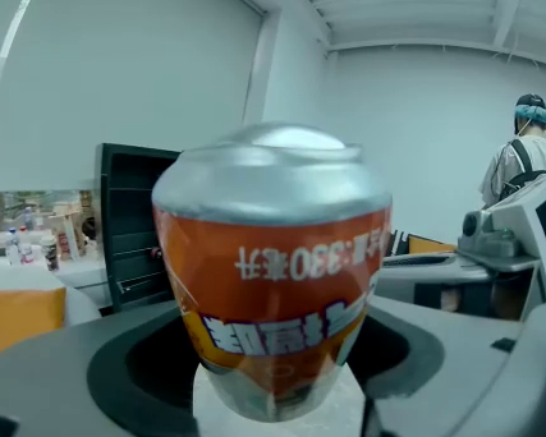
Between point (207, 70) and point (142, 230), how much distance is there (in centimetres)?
127.6

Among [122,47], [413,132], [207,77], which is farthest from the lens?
[413,132]

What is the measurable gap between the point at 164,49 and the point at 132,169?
94.4 cm

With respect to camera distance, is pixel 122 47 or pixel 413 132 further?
pixel 413 132

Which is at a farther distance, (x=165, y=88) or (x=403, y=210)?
(x=403, y=210)

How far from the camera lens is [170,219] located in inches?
2.45

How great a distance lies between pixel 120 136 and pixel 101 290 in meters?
0.953

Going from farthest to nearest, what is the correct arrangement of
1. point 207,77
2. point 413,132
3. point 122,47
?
point 413,132
point 207,77
point 122,47

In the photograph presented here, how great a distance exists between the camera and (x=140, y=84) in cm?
91.5

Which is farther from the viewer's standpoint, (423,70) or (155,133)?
(423,70)

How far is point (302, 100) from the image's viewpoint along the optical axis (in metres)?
1.826

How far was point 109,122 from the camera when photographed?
2.832 ft

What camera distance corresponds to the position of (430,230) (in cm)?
167.3

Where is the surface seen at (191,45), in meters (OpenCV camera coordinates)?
(-0.604, -1.278, 1.041)

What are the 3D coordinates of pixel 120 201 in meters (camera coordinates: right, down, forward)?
(-0.799, -0.079, 0.851)

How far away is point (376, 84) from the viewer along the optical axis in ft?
5.791

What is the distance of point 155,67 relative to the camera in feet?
3.073

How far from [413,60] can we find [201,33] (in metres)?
2.180

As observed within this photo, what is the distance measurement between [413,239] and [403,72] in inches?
71.11

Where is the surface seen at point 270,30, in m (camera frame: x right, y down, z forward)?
(-0.011, -1.756, 1.331)

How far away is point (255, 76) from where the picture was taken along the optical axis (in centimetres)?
149.3

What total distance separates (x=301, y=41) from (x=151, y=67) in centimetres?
154.9

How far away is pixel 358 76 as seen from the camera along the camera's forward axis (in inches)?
72.99
